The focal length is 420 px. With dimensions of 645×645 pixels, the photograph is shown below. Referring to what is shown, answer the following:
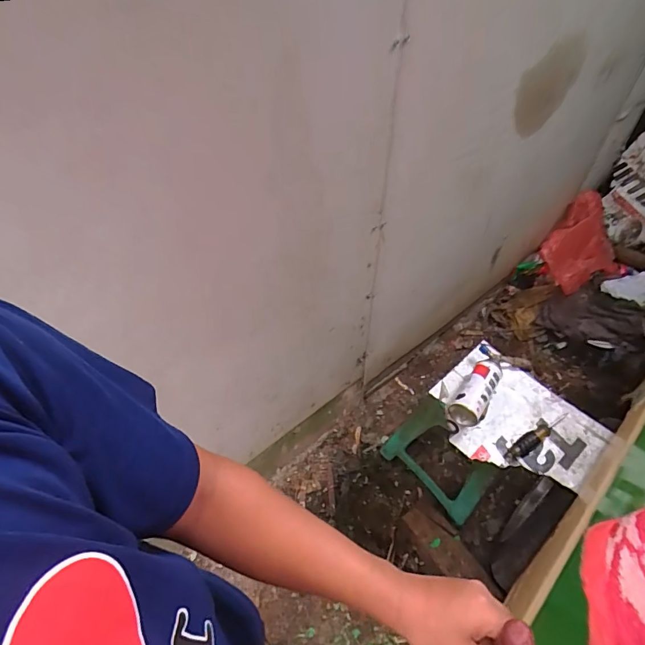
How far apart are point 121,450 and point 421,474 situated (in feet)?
3.735

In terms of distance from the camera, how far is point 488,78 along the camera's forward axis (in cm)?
85.0

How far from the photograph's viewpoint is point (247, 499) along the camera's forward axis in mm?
384

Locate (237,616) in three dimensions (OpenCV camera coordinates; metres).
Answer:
(-0.092, 0.320, 0.455)

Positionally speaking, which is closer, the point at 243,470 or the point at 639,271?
the point at 243,470

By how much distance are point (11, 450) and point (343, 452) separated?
50.64 inches

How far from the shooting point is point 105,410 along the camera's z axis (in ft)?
0.902

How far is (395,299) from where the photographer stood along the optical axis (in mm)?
1156

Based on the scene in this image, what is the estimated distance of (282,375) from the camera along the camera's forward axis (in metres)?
0.956

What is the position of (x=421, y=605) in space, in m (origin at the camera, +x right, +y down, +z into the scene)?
(0.090, 0.258, 0.380)

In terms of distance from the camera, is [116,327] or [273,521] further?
[116,327]

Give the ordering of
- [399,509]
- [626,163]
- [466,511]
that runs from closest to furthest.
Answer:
[466,511], [399,509], [626,163]

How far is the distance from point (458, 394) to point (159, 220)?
741mm

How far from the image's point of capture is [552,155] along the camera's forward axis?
1267 millimetres

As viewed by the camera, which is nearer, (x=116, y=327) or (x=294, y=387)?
(x=116, y=327)

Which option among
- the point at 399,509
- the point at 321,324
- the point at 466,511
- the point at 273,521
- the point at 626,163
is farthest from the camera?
the point at 626,163

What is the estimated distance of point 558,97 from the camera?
3.669 ft

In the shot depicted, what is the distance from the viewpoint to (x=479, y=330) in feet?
5.314

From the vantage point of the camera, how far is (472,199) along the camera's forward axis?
3.712 ft

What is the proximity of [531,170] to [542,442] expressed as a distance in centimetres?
78.0

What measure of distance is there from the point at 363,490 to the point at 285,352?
26.43 inches

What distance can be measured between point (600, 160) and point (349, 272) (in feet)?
4.348

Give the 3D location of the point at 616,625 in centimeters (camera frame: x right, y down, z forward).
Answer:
(22.1, 22.8, 31.5)
